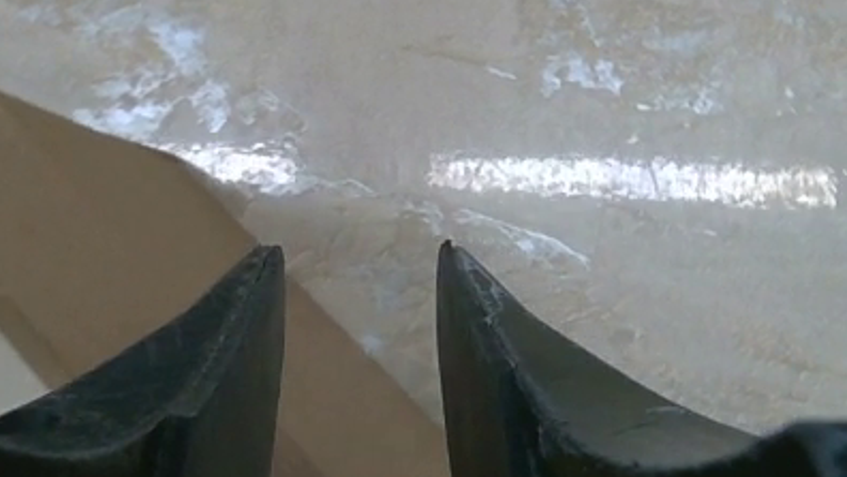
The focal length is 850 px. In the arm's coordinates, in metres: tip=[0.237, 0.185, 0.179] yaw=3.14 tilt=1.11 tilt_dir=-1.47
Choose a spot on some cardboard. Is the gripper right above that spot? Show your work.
Cardboard: pixel (82, 236)
Where the gripper would land: (453, 310)
Offset right in the picture ~ -0.073 m
Offset up in the picture ~ 0.012 m
Picture right, in the arm's axes = (cos(yaw), sin(yaw)) = (cos(3.14), sin(3.14)) = (-1.000, 0.002)
Picture up, in the arm's axes = (-sin(yaw), cos(yaw)) = (-0.002, -1.000)
Move = offset right * picture right + offset up * picture up = -0.073 * (-1.000, 0.002) + 0.012 * (-0.002, -1.000) = (0.073, -0.012) m
Goal = tip + move = (0.237, 0.185) + (0.073, -0.012) = (0.310, 0.173) m
Distance to move = sqrt(0.073**2 + (-0.012)**2) = 0.074 m
Lined up (within 0.02 m)? 0.074 >= 0.02, so no
